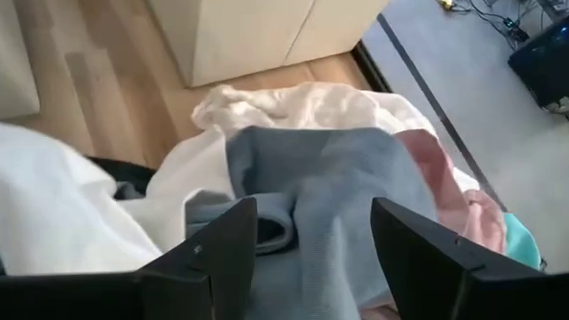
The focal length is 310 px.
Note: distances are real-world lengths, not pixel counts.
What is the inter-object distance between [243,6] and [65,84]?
0.226 metres

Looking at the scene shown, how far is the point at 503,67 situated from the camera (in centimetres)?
237.3

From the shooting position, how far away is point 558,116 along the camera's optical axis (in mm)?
2378

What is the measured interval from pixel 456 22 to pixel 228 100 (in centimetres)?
268.5

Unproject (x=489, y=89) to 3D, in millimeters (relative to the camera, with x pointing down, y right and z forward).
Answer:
(-509, 1483, 2192)

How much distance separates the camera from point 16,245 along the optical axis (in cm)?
13.8

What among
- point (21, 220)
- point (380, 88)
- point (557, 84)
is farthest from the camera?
point (557, 84)

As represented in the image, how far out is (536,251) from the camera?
0.365 m

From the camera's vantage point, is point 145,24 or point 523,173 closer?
point 145,24

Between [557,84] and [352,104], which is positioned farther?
[557,84]

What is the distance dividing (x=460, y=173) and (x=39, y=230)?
1.491 ft

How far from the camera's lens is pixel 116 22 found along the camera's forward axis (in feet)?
1.338

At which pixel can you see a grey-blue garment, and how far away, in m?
(329, 190), 0.190 m

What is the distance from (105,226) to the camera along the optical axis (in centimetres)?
15.2

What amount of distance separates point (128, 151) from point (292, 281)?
0.256m

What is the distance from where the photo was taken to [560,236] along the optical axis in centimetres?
185.2

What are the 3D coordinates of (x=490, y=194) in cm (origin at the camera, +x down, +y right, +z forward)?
(20.1, 121.6, 178.9)

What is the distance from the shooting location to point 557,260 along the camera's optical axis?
176.1cm
